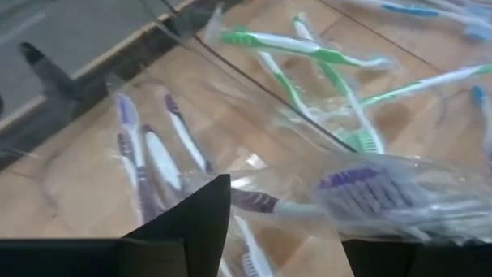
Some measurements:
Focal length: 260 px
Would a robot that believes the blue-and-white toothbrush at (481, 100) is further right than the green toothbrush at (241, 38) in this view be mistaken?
No
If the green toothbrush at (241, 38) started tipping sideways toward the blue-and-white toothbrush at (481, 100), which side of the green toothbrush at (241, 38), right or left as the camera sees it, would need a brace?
Right
